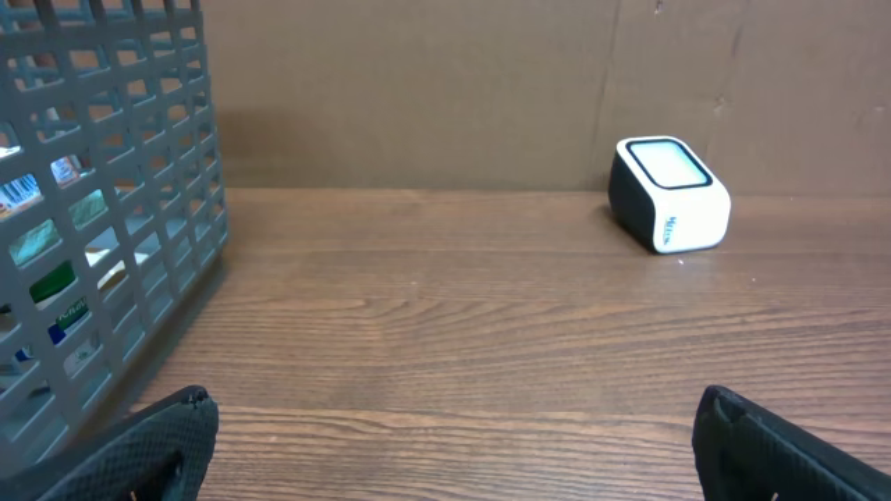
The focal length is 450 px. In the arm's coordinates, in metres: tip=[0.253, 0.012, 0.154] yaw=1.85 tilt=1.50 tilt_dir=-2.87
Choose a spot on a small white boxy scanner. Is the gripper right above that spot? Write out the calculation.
Small white boxy scanner: at (670, 196)
Spot straight below the gripper: below the image
Error right in the image: about 0.226 m
Error up in the image: about 0.352 m
Image right, in the arm's axes = (cos(yaw), sin(yaw)) = (cos(1.85), sin(1.85)) = (-0.276, 0.961)
Image up, in the arm's axes = (-sin(yaw), cos(yaw)) = (-0.961, -0.276)
Move = error right * image right + error up * image up = 0.226 * (-0.276, 0.961) + 0.352 * (-0.961, -0.276) = (-0.401, 0.120) m
New position = tip + move = (0.253, 0.012) + (-0.401, 0.120) = (-0.148, 0.132) m
Distance to move = sqrt((-0.401)^2 + 0.120^2) = 0.419 m
Lined up (within 0.02 m)? 0.419 >= 0.02, so no
